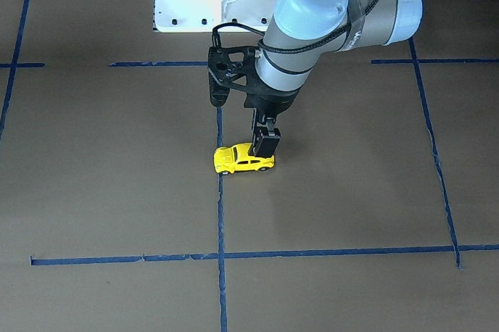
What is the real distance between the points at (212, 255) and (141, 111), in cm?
31.6
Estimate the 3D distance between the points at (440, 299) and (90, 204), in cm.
60.8
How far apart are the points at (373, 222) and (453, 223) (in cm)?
14.2
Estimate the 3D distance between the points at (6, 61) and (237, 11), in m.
0.464
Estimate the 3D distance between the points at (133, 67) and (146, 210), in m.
0.307
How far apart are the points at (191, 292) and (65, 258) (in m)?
0.214
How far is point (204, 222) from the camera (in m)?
0.854
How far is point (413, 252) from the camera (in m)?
0.850
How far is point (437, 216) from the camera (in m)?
0.882
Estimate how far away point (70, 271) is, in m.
0.814
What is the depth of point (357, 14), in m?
0.592
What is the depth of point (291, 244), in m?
0.846
